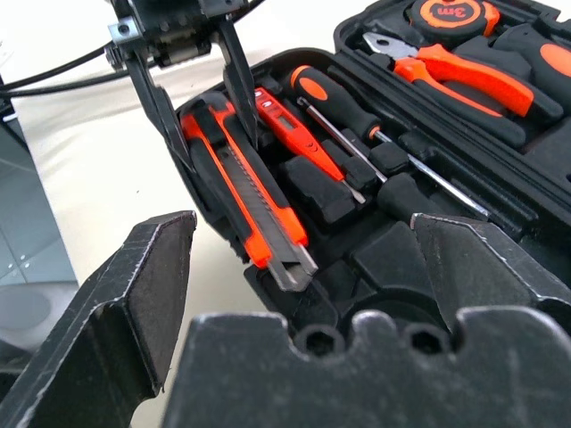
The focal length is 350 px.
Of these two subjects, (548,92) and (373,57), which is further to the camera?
(373,57)

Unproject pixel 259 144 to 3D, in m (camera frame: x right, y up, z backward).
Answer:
(-0.015, 0.046, -0.235)

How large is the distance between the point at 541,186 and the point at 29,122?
0.388 m

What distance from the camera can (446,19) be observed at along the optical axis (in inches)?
10.47

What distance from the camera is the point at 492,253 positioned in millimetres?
68

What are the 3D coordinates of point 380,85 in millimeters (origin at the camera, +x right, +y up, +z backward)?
(68, 88, -239)

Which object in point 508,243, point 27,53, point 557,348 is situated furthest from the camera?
point 27,53

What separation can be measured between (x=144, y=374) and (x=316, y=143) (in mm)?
185

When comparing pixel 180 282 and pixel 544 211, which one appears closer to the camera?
pixel 180 282

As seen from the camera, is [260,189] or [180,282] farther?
[260,189]

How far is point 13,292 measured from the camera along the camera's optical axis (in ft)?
1.166

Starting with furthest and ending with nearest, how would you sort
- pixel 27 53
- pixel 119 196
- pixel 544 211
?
1. pixel 27 53
2. pixel 119 196
3. pixel 544 211

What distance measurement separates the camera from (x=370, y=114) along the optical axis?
22.7 cm

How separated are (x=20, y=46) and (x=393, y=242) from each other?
0.463 metres

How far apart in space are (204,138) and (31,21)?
400 mm

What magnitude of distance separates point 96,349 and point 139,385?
0.014 meters

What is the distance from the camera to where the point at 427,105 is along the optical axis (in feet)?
0.719

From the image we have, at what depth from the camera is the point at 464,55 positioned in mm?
243

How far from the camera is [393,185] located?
0.639 feet

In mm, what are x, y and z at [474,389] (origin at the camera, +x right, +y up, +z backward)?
(22, -20, -41)

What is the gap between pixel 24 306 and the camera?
0.349 meters

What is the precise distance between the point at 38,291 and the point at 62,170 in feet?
0.569

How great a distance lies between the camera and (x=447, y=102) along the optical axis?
0.216 m
